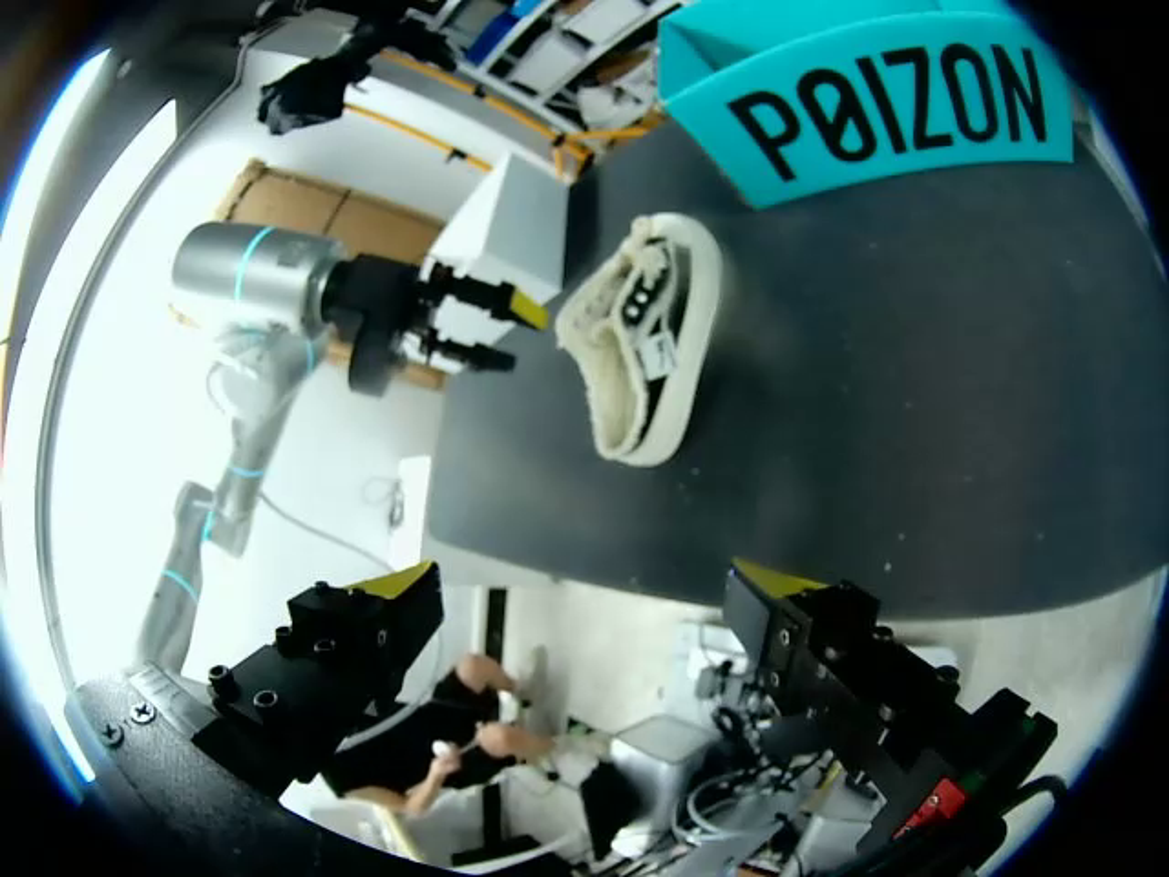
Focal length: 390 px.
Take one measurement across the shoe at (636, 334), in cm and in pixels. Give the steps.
True size ≈ 14.1 cm
Edge pixels: (557, 314), (704, 352)
Size in the image = √((704 - 557)² + (352 - 314)²) = 152 px
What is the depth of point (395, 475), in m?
1.49
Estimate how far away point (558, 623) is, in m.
1.49
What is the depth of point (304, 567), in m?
1.18
